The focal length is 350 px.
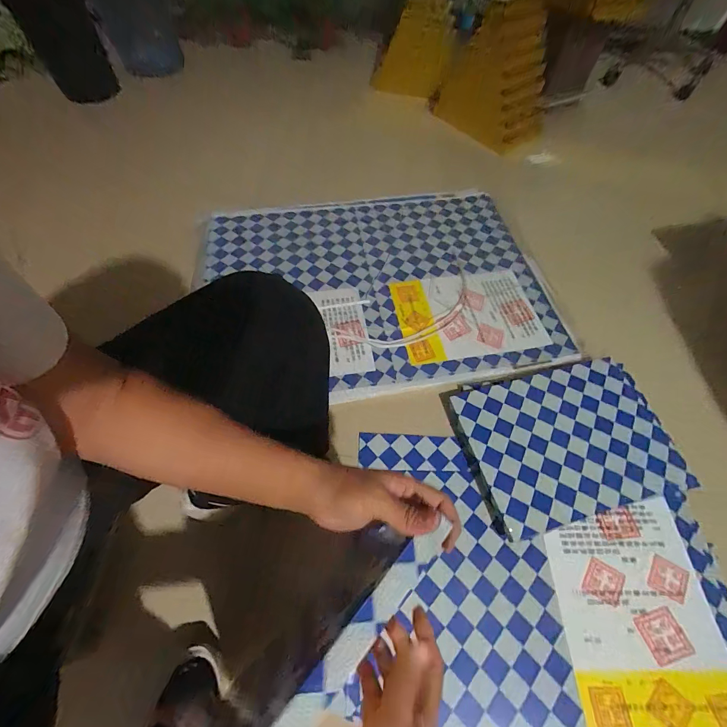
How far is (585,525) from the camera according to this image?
679 millimetres

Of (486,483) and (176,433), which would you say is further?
(486,483)

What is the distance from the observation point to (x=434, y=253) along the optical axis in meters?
1.043

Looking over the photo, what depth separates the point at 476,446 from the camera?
2.332 ft

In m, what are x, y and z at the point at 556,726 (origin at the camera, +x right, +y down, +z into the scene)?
(0.296, 0.557, 0.534)

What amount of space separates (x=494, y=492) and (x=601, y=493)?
20.6cm

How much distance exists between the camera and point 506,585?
0.628 meters

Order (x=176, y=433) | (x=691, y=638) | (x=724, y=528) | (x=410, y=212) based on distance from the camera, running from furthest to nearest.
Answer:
1. (x=410, y=212)
2. (x=724, y=528)
3. (x=691, y=638)
4. (x=176, y=433)

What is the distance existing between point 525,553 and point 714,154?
1356 mm

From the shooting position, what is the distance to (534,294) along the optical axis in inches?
37.40

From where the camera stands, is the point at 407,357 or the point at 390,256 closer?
the point at 407,357

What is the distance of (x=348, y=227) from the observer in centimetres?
108.7

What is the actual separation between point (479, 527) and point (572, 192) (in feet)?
4.245

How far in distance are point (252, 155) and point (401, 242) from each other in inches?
25.98

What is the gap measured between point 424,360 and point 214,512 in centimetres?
54.4

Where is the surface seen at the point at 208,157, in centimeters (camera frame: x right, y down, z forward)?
(-52.5, -69.8, 118.0)

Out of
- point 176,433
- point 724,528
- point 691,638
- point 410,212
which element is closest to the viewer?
point 176,433

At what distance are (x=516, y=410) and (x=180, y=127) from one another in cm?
143.1

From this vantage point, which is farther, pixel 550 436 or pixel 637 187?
pixel 637 187

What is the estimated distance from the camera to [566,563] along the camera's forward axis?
645 millimetres

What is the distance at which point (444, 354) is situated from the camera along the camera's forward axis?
0.850 meters

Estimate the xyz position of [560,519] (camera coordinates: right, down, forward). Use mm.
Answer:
(364, 288, 644)

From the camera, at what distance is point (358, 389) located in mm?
802
